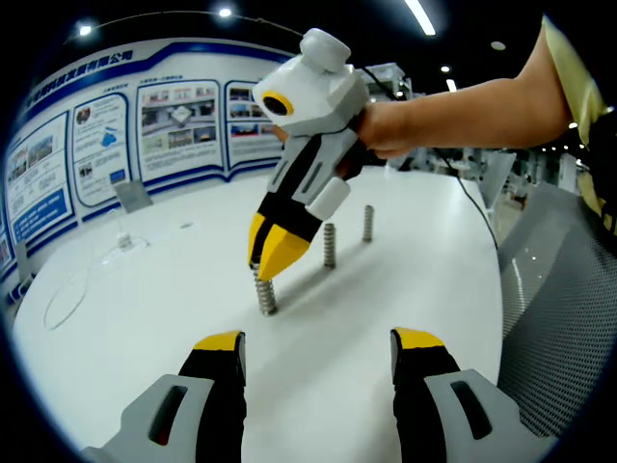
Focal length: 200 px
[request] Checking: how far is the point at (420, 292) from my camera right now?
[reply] ~20.4 centimeters
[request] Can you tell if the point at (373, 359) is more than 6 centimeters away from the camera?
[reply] yes
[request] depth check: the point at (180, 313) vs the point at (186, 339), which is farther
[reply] the point at (180, 313)
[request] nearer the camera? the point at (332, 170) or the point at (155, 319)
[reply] the point at (332, 170)
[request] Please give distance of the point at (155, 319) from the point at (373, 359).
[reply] ~22.7 centimeters
